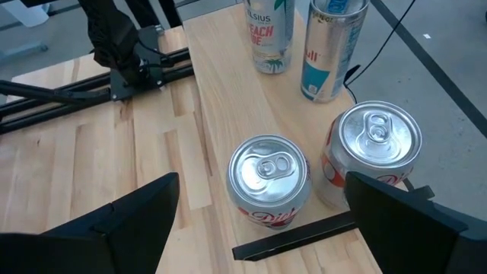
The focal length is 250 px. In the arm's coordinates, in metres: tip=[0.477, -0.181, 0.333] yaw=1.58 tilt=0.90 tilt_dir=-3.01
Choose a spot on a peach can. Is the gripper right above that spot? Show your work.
Peach can: pixel (270, 34)
Going straight down, the gripper lands at: (271, 216)
Error right in the image ≈ 0.011 m
Error up in the image ≈ 0.216 m
Image right, in the arm's axes = (cos(yaw), sin(yaw)) = (cos(1.58), sin(1.58)) = (-0.009, 1.000)
Image up, in the arm's axes = (-sin(yaw), cos(yaw)) = (-1.000, -0.009)
Move = error right × image right + error up × image up = 0.011 × (-0.009, 1.000) + 0.216 × (-1.000, -0.009) = (-0.216, 0.009) m
Target = tip + move = (0.477, -0.181) + (-0.216, 0.009) = (0.261, -0.172) m
Length of the move = √((-0.216)² + 0.009²) = 0.216 m
Lined up (within 0.02 m)? 0.216 ≥ 0.02, so no
